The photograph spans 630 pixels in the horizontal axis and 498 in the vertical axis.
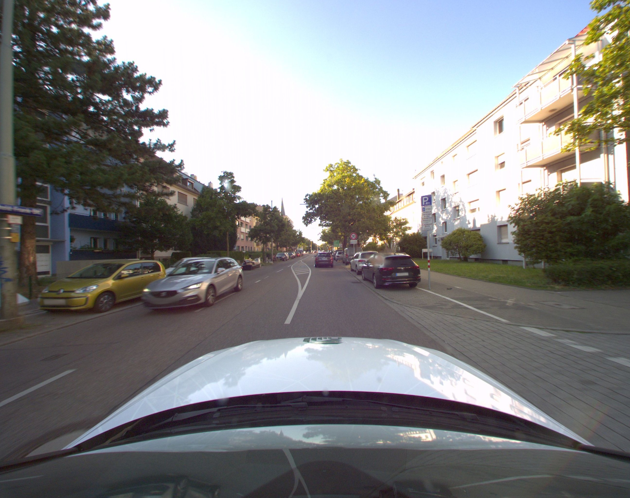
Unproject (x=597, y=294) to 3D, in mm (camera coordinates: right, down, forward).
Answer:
(8236, 1370, 6972)

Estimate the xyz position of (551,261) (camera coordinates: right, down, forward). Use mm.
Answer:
(9171, 551, 9324)

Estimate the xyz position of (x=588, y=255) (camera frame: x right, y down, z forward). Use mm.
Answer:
(11041, 341, 9679)

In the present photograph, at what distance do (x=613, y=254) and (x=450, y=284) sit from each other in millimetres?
6009

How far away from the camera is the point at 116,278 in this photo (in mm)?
7550

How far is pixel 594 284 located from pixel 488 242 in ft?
42.2

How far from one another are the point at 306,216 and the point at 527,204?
2235 cm

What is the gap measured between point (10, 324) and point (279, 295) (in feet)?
20.5

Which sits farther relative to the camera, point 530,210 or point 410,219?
point 410,219

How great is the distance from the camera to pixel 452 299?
23.4ft

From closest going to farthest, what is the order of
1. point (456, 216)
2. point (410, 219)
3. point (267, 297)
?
1. point (267, 297)
2. point (456, 216)
3. point (410, 219)

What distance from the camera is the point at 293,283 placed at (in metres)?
11.0

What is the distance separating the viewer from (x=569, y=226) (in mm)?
9449

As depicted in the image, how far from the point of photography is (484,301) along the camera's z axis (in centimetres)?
665

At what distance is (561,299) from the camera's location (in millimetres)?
6672

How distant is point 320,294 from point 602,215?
11252 millimetres

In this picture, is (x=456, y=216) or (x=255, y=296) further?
(x=456, y=216)

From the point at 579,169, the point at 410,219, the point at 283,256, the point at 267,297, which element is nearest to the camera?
the point at 267,297

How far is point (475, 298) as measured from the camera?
7.01 metres

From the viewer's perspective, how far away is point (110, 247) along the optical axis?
71.5 feet

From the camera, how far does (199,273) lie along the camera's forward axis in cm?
783

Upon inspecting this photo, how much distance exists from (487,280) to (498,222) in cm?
1126

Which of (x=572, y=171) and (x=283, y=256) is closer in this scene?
(x=572, y=171)
